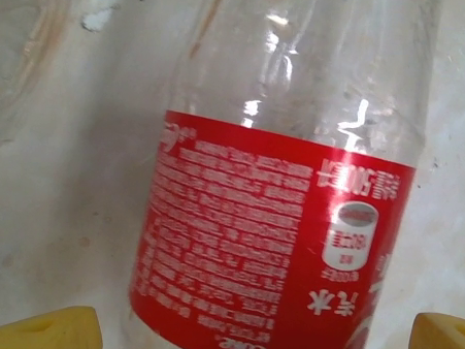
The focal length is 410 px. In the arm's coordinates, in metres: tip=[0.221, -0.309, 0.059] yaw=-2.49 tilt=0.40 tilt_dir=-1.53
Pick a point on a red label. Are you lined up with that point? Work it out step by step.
Red label: pixel (270, 230)
Spot straight below the gripper: (256, 330)
Error right in the image ≈ -0.002 m
Error up in the image ≈ 0.028 m
Image right, in the arm's axes = (cos(yaw), sin(yaw)) = (cos(-2.49), sin(-2.49)) = (-0.795, -0.606)
Image up, in the arm's axes = (-sin(yaw), cos(yaw)) = (0.606, -0.795)
Move = error right × image right + error up × image up = -0.002 × (-0.795, -0.606) + 0.028 × (0.606, -0.795) = (0.019, -0.021) m
New position = tip + move = (0.221, -0.309) + (0.019, -0.021) = (0.240, -0.330) m
Distance to move = √(0.019² + (-0.021)²) = 0.028 m
Lined up (within 0.02 m)? 0.028 ≥ 0.02, so no
